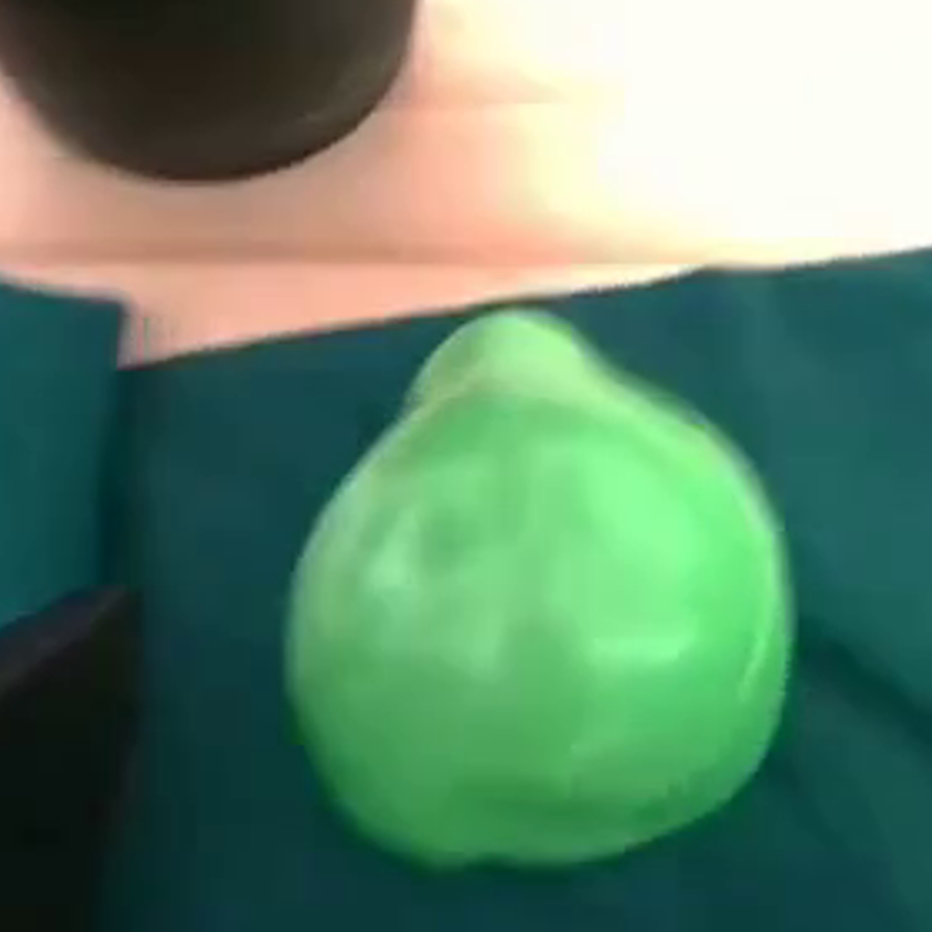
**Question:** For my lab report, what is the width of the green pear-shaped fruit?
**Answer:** 0.052 meters

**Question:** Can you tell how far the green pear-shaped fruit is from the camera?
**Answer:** 0.098 meters

